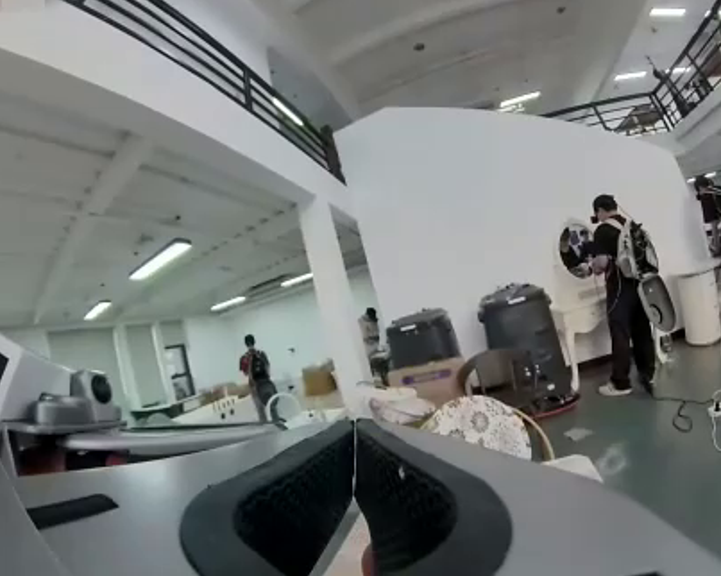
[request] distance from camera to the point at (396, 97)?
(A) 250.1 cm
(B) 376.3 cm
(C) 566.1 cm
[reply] C
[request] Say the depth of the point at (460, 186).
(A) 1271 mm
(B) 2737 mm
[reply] B
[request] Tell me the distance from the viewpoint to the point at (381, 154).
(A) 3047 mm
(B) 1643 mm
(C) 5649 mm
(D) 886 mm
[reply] A
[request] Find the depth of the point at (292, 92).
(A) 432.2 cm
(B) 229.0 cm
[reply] A
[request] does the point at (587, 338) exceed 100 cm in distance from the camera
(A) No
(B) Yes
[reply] B
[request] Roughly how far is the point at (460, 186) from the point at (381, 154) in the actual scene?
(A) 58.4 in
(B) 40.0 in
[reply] B
